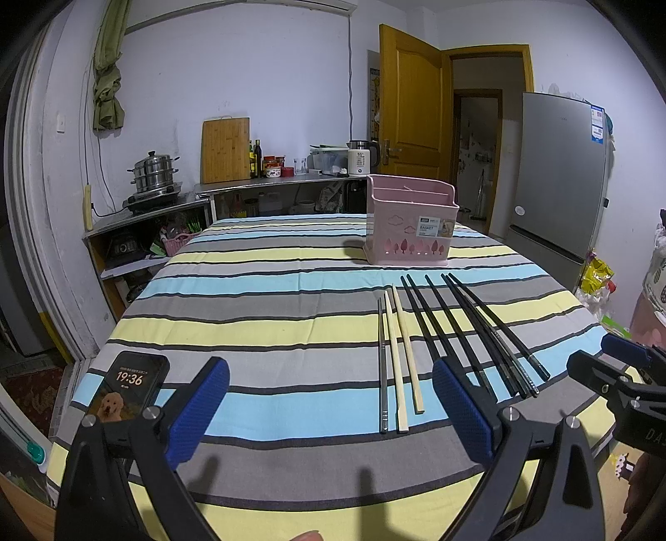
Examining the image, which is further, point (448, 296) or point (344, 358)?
point (448, 296)

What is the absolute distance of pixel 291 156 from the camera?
165.3cm

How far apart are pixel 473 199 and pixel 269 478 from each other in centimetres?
447.3

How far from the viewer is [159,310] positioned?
0.960 ft

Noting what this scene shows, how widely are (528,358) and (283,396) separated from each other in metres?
0.268

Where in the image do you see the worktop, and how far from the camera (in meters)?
(258, 333), 0.269 meters

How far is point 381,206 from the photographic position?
369 mm

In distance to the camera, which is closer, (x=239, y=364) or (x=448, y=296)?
(x=239, y=364)

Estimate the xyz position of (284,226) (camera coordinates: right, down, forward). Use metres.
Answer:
(-0.106, -0.141, 0.593)

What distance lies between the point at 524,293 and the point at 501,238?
298.0 centimetres

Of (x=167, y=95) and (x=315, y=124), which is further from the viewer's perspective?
(x=315, y=124)

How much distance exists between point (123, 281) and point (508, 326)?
1.692 meters

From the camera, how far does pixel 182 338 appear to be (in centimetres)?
25.2

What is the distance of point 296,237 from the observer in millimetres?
505

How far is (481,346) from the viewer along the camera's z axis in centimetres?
24.7

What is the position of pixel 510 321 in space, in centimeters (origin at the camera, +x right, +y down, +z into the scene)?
(24.4, 4.7, 28.0)

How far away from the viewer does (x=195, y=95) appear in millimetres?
1146

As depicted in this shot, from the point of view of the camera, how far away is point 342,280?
14.48 inches
